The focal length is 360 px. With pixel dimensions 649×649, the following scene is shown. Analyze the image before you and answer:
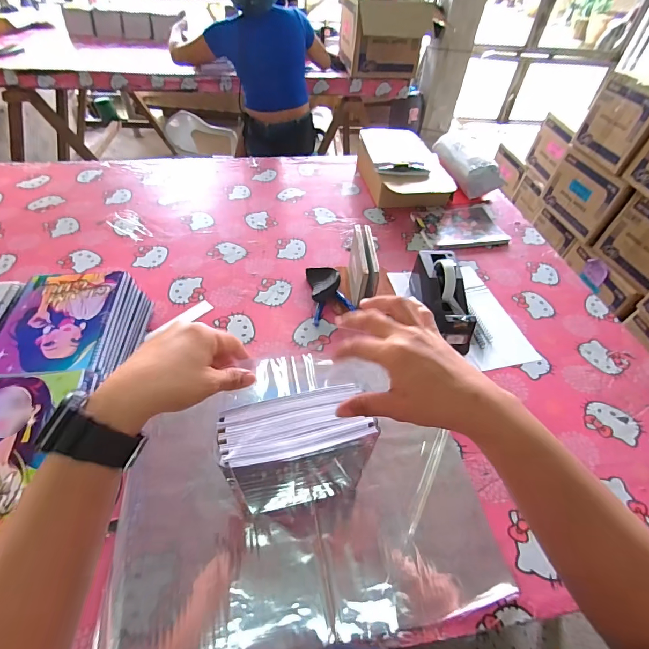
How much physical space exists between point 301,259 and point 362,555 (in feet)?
1.953

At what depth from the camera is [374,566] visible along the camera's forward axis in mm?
450

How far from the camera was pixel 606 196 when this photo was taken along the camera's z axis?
5.116 ft

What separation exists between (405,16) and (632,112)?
1.022m

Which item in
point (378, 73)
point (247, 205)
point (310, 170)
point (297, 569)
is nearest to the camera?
point (297, 569)

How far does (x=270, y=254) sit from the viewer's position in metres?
0.846

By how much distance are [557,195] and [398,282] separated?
59.86 inches

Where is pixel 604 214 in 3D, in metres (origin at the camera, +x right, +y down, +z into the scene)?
(1.236, -0.487, 1.584)

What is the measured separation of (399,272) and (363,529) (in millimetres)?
537

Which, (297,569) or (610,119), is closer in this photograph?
(297,569)

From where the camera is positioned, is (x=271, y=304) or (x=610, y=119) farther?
(x=610, y=119)

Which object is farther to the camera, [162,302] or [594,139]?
[594,139]

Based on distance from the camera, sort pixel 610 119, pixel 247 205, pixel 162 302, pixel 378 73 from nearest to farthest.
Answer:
1. pixel 162 302
2. pixel 247 205
3. pixel 610 119
4. pixel 378 73

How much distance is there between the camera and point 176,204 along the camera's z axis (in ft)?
3.171

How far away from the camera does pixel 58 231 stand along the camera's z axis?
0.864m

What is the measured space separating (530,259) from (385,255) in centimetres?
36.2

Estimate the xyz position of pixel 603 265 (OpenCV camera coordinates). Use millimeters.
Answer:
(1248, -263, 1603)

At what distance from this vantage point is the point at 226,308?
72.5cm

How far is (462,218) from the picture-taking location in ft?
3.212

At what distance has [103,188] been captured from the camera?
0.994 meters

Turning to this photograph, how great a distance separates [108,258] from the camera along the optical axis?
806 mm

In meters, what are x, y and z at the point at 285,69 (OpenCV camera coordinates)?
(-0.160, -1.045, 1.472)

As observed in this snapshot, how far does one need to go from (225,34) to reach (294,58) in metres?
0.270
